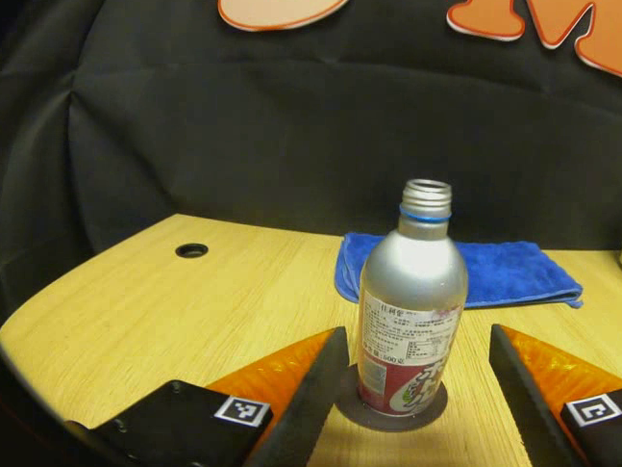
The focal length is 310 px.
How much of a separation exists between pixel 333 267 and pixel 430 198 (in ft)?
1.039

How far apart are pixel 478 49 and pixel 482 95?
0.273 ft

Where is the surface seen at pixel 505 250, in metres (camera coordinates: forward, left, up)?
(0.438, -0.318, -0.041)

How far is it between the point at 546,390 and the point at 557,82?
496 millimetres

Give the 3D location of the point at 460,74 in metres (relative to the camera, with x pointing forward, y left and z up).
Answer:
(0.347, -0.200, 0.260)

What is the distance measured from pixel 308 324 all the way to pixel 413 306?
20.6 centimetres

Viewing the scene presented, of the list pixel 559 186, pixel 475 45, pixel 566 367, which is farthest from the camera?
pixel 559 186

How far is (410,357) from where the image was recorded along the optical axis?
0.511 ft

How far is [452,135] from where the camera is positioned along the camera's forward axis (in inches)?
15.69

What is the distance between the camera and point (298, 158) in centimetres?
47.9

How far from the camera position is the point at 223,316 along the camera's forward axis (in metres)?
0.334

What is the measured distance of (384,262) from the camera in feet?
0.489

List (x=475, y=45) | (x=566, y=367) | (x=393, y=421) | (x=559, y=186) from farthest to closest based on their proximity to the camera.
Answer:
(x=559, y=186)
(x=475, y=45)
(x=393, y=421)
(x=566, y=367)

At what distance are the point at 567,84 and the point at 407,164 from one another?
1.030 ft

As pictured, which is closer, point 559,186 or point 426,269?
point 426,269

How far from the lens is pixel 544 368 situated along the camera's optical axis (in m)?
0.093

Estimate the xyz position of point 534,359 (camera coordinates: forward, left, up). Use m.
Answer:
(0.101, -0.092, -0.070)

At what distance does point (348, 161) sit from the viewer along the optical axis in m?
0.461

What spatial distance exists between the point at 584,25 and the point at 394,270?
537 mm

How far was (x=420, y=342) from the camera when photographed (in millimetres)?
149

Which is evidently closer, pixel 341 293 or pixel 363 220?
pixel 341 293

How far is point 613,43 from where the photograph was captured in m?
0.212

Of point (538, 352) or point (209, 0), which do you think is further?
point (209, 0)
